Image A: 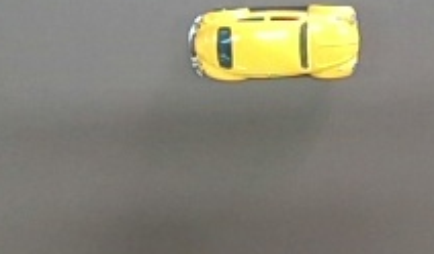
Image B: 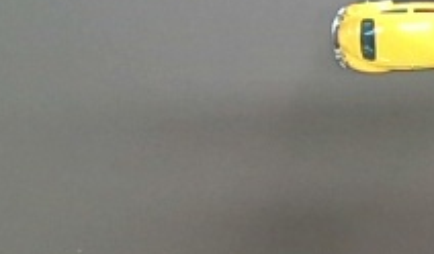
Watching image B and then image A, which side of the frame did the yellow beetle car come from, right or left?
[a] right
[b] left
[a] right
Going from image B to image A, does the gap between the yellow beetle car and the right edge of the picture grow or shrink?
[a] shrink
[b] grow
[b] grow
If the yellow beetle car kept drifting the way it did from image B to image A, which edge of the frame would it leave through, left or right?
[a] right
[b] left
[b] left
